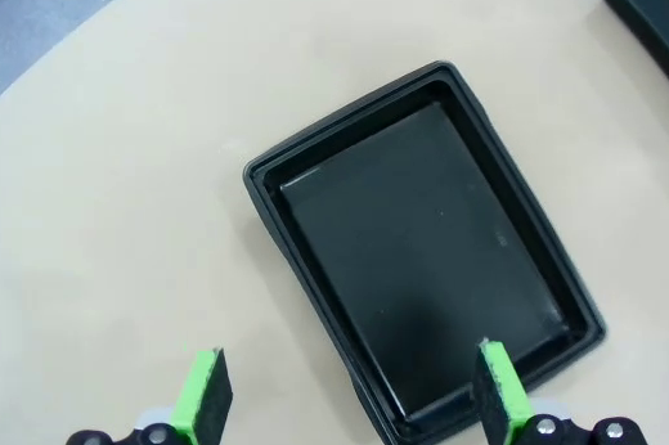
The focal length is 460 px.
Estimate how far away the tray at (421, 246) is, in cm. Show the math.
Actual size ≈ 13.5 cm
Edges: (319, 313), (533, 197)
Size in the image = √((533 − 319)² + (313 − 197)²) = 243 px
Depth = focal length × actual size / size in the image = 460 × 13.5 / 243 = 25.6 cm
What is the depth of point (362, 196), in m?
0.281
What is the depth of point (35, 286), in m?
0.290
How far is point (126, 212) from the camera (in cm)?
29.3
